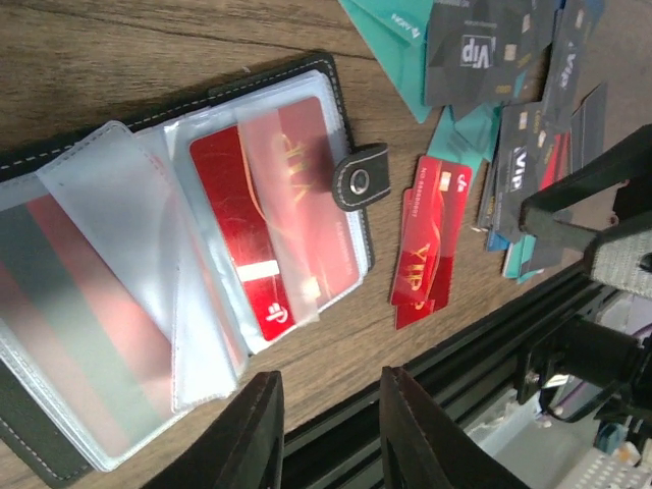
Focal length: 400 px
From the camera's viewpoint, the closer of pixel (185, 236) and pixel (565, 297) is pixel (185, 236).
From the camera's viewpoint, the closer of pixel (187, 406) and pixel (352, 58) is pixel (187, 406).
From the camera's viewpoint, the closer of pixel (305, 18) and pixel (515, 365) is pixel (305, 18).
The Euclidean distance from pixel (515, 365) to pixel (305, 18) measures 359 millimeters.
Looking through the camera, pixel (156, 110) is about 126 millimeters away.
The distance separating pixel (352, 58) and pixel (565, 297) is roughly 383 millimeters.
